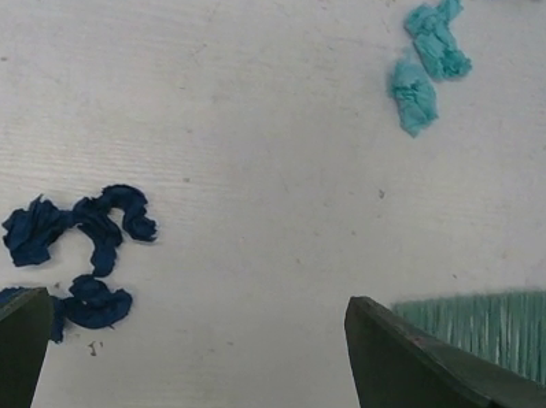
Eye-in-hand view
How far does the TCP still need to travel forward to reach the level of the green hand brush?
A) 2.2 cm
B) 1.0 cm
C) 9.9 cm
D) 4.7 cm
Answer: C)
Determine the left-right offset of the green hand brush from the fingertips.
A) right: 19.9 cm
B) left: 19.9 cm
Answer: A)
